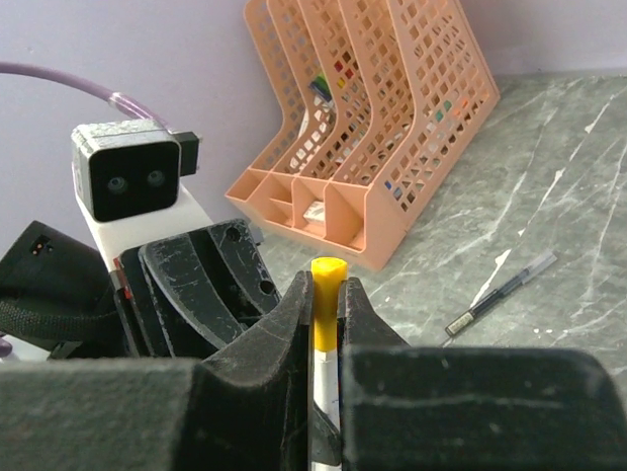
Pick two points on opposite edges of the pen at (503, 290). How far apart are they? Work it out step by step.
Real size ~ 12.9 cm
Opposite edges: (447, 334), (553, 253)
Size in pixels = sqrt((553 - 447)**2 + (334 - 253)**2) = 133 px
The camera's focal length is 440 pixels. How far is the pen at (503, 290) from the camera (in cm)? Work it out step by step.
Distance from the camera = focal length * real size / size in pixels = 440 * 12.9 / 133 = 42.7 cm
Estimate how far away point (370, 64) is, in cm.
58.3
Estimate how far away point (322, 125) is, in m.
0.744
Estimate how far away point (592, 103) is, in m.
0.525
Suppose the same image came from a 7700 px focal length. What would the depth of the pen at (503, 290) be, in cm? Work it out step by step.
Distance from the camera = focal length * real size / size in pixels = 7700 * 12.9 / 133 = 746.8 cm
